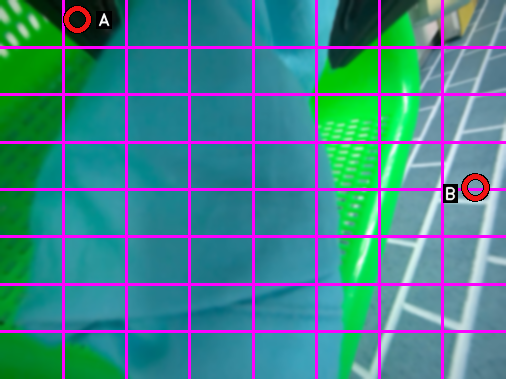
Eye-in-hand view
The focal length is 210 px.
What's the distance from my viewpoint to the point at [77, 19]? about 5.5 cm
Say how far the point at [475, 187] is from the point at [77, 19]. about 34.3 cm
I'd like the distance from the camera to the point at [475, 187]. about 24.5 cm
